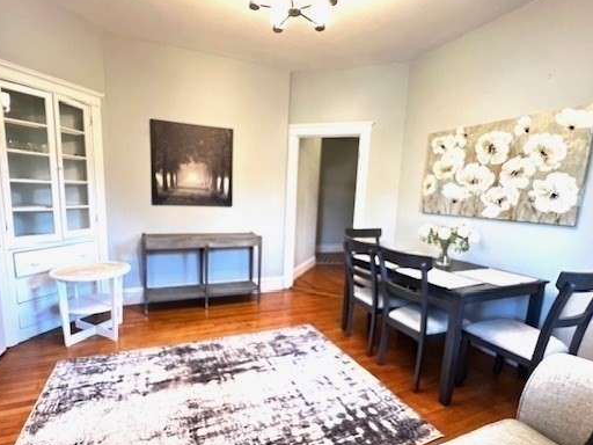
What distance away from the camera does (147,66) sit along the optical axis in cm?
339

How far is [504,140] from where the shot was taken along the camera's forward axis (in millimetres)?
2690

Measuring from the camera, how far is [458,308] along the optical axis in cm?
197

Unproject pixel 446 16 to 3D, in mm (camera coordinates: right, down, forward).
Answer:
(1224, -1684, 2843)

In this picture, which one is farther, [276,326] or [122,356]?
[276,326]

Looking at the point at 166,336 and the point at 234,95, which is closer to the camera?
the point at 166,336

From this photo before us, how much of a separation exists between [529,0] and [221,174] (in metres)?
3.07

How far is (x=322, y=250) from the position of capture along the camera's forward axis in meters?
6.94

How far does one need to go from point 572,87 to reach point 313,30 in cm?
206

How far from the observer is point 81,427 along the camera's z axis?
1.61 metres

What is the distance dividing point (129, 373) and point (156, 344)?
1.50ft

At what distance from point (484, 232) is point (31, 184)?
12.9ft

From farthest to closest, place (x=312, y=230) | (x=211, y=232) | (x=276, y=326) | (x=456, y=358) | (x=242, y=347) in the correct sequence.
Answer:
1. (x=312, y=230)
2. (x=211, y=232)
3. (x=276, y=326)
4. (x=242, y=347)
5. (x=456, y=358)

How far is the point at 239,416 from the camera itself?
178 cm

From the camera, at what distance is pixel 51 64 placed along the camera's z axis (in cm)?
271

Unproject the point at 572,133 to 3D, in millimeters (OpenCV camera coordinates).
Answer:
(1825, -578, 2281)

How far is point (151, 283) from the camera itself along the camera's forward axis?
3.56m

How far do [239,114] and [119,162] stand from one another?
1.45m

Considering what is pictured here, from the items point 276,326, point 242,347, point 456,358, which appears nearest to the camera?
point 456,358

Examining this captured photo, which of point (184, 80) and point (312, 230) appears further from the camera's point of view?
point (312, 230)

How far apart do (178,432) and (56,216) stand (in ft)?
7.33

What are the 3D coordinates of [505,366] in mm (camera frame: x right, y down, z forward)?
(1660, 1159, 2577)

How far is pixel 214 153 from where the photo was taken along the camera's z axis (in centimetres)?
376
